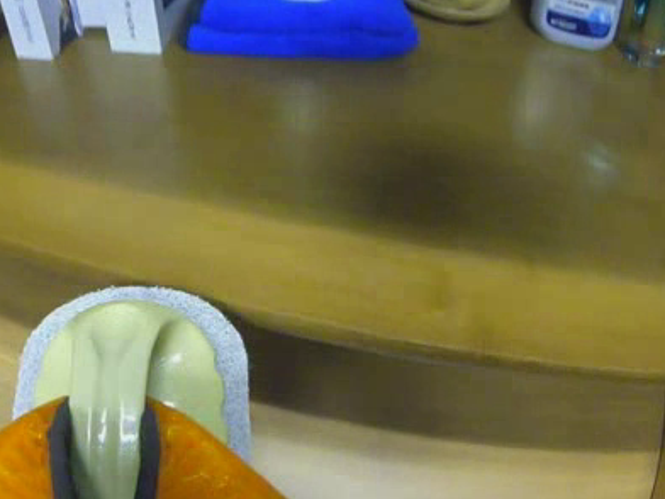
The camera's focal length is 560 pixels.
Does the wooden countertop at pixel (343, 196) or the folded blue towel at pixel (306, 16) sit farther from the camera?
The folded blue towel.
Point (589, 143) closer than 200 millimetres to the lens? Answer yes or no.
No.
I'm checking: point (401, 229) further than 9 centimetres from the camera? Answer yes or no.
Yes.
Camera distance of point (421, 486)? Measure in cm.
25.2 centimetres.
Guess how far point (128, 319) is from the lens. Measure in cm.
14.5 centimetres.
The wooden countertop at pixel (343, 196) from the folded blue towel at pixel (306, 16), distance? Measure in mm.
147 millimetres.
